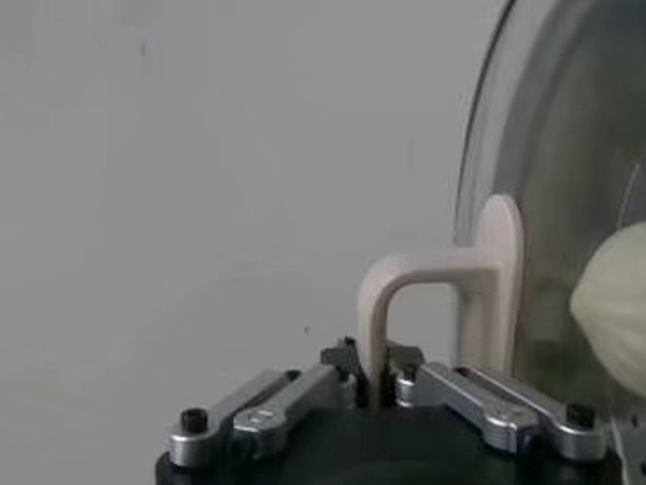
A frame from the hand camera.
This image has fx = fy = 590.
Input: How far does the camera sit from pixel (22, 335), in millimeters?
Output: It's about 566 millimeters away.
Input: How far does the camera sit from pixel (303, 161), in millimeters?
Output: It's about 513 millimeters away.
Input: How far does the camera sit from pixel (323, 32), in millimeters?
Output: It's about 493 millimeters away.
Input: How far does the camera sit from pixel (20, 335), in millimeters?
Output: It's about 566 millimeters away.
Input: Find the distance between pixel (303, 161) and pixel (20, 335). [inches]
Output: 12.6 inches
